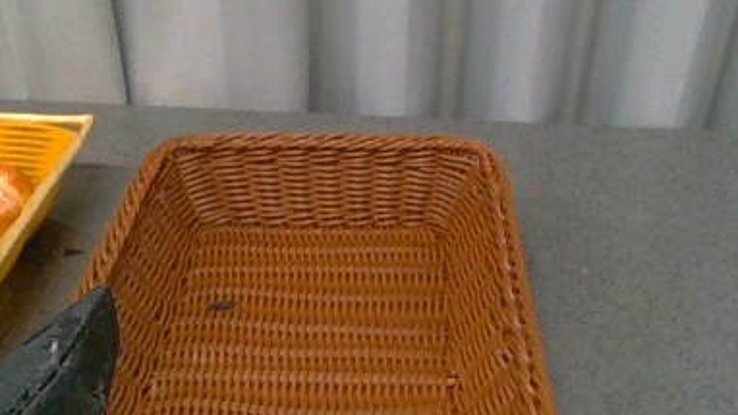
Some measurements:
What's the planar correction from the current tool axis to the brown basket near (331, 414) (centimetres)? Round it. 2 cm left and 26 cm down.
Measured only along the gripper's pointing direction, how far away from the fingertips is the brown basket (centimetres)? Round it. Approx. 20 cm.
